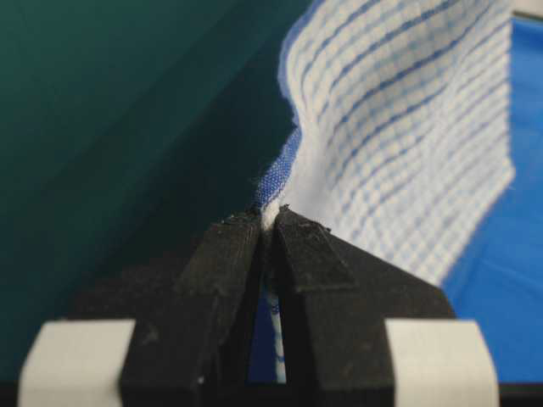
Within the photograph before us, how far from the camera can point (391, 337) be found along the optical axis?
0.280ft

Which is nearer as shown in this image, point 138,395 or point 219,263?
point 138,395

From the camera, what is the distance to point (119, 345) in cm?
7.9

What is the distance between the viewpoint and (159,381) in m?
0.075

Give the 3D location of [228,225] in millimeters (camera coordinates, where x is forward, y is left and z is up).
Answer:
(140, 9, -6)

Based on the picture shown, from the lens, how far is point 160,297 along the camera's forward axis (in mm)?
94

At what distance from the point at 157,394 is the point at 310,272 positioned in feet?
0.131

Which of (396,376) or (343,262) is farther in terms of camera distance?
(343,262)

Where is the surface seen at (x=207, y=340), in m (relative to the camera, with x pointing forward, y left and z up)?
(0.087, 0.009, -0.023)

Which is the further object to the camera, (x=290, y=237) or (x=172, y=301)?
(x=290, y=237)

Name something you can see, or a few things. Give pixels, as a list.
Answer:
- towel (399, 127)

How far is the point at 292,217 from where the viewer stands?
0.147 metres

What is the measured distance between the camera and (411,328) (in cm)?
8.6

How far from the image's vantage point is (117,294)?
0.094 meters

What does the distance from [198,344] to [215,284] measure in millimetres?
16

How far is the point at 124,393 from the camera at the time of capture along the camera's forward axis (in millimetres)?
74

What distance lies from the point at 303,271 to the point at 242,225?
1.28 inches

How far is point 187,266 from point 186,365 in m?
0.032
